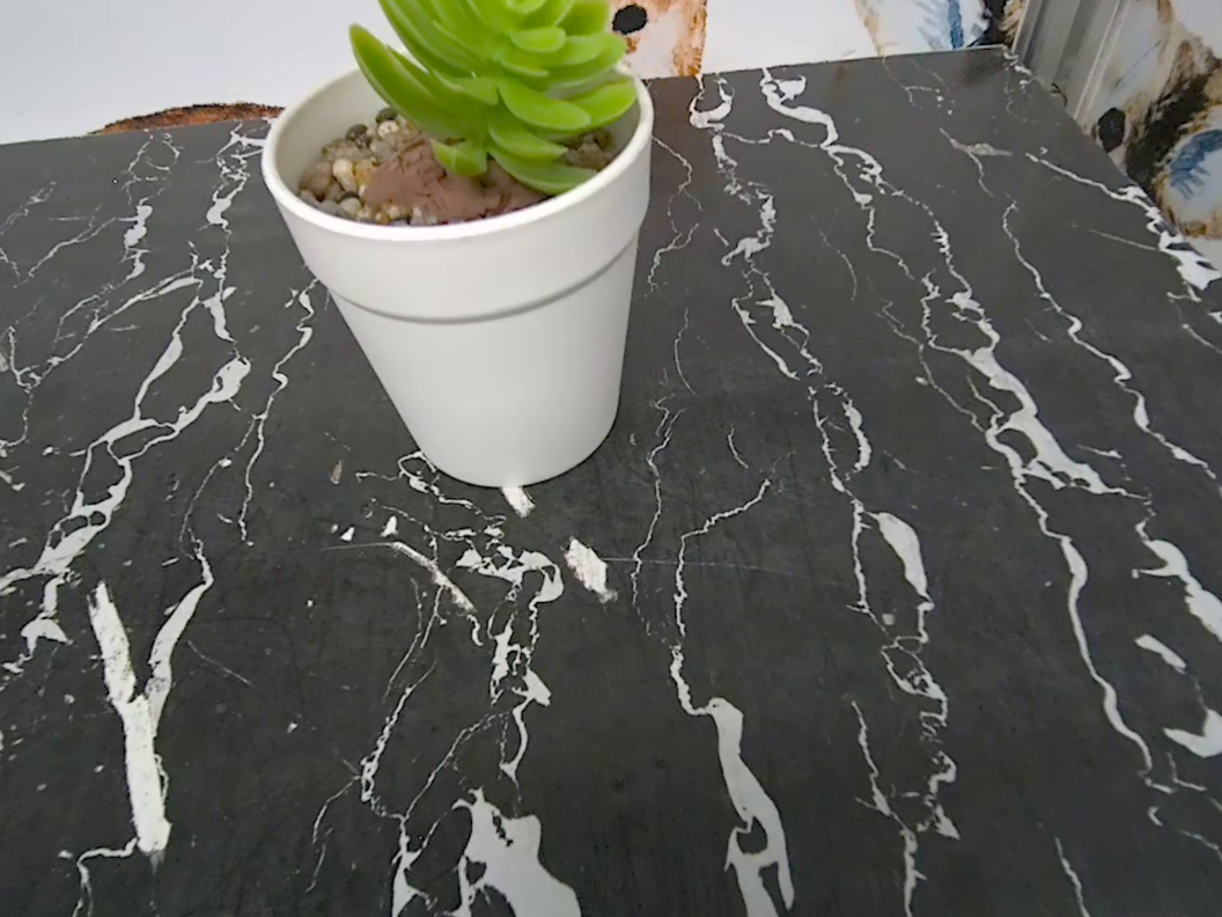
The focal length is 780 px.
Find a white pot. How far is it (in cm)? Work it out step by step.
Position in the image: (485, 309)
Endpoints: (315, 274), (631, 288)
Size in the image = sqrt((631 - 315)**2 + (288 - 274)**2) = 316 px
Real size ~ 7.4 cm
Distance from the camera = focal length * real size / size in the image = 780 * 7.4 / 316 = 18.3 cm
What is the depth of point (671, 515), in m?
0.223
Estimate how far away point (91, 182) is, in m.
0.346
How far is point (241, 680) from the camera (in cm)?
19.6
